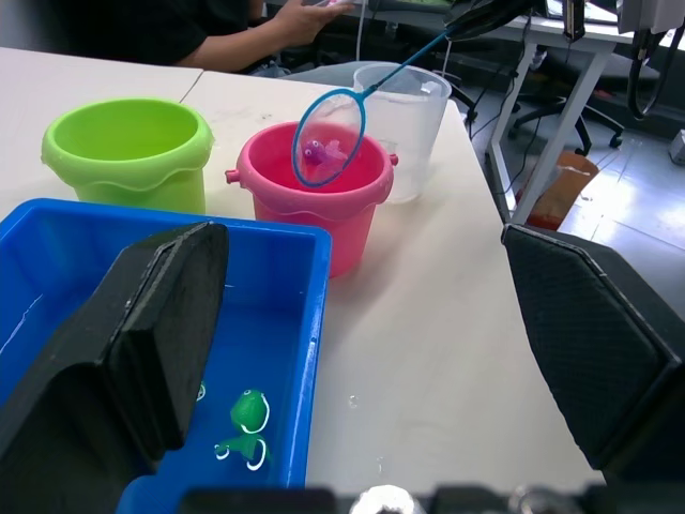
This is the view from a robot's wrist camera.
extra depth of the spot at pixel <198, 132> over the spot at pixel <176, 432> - 24 centimeters
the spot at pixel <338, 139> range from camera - 33 centimeters
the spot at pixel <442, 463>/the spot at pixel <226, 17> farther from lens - the spot at pixel <226, 17>
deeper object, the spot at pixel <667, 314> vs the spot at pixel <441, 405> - the spot at pixel <441, 405>
